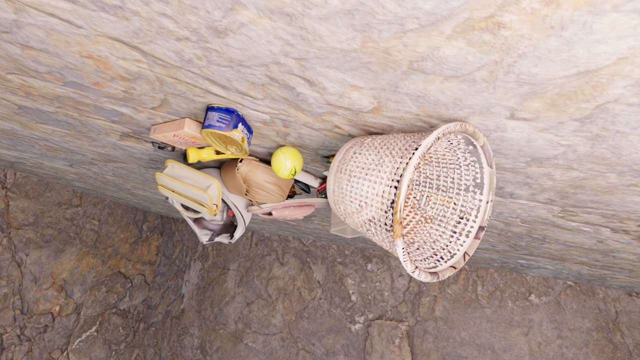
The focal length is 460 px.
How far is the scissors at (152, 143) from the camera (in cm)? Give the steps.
Edge pixels: (119, 135), (182, 151)
True size across the view ≈ 14.8 cm
Size in the image = √((182 − 119)² + (151 − 135)²) = 65 px
Distance = focal length × true size / size in the image = 460 × 14.8 / 65 = 104.7 cm
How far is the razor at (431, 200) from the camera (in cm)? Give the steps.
Edge pixels: (408, 198), (456, 204)
True size across the view ≈ 11.9 cm
Size in the image = √((456 − 408)² + (204 − 198)²) = 48 px
Distance = focal length × true size / size in the image = 460 × 11.9 / 48 = 114.0 cm
